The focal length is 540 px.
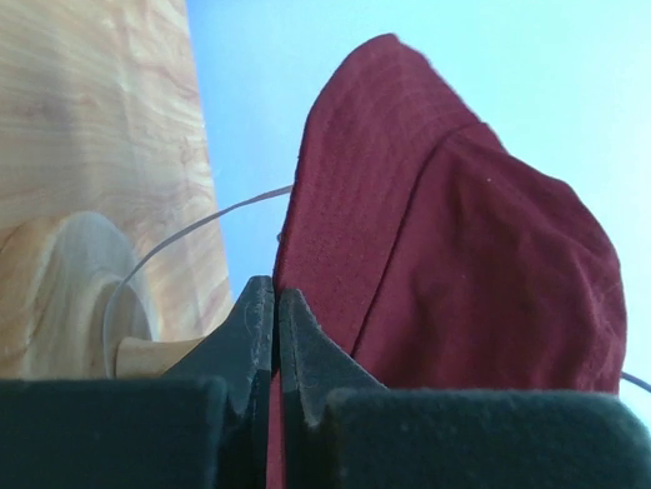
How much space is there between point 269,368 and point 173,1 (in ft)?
2.047

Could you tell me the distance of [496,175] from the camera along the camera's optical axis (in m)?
0.210

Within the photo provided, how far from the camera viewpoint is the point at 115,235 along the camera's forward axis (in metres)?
0.269

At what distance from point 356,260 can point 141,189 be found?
275mm

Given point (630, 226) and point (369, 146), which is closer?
point (369, 146)

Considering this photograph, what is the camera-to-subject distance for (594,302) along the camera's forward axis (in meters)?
0.192

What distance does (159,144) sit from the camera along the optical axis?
0.470 m

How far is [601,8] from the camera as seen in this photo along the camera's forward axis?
2.665 ft

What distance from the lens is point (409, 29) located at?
0.805 m

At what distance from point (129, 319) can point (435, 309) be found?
0.486 ft

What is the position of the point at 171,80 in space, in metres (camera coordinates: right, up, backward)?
(-0.163, 0.173, -0.553)

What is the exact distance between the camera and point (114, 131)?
351mm

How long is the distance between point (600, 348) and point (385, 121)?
106 millimetres

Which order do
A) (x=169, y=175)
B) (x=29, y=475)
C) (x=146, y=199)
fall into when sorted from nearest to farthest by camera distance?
(x=29, y=475) < (x=146, y=199) < (x=169, y=175)

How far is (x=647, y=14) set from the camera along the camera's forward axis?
2.678 feet

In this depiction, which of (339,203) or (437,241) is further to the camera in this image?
(437,241)

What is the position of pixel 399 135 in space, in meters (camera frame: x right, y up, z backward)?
(0.026, 0.040, -0.200)

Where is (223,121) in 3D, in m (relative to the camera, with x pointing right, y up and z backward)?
(-0.159, 0.188, -0.814)

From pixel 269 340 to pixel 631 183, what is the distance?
0.899 m

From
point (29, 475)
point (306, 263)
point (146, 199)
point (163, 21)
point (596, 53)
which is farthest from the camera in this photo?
point (596, 53)

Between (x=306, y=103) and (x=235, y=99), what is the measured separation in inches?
4.28

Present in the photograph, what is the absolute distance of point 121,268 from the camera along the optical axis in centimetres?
26.6

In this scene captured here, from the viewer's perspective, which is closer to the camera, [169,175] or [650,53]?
[169,175]
